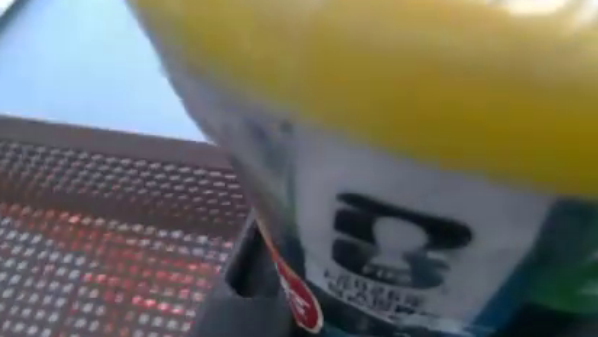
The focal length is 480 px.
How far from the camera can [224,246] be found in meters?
0.370

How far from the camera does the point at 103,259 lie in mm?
376

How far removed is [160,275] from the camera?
366 millimetres

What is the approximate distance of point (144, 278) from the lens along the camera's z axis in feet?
1.199

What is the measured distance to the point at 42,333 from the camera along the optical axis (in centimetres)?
35.2

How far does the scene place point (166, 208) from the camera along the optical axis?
385mm

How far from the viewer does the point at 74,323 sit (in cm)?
35.4
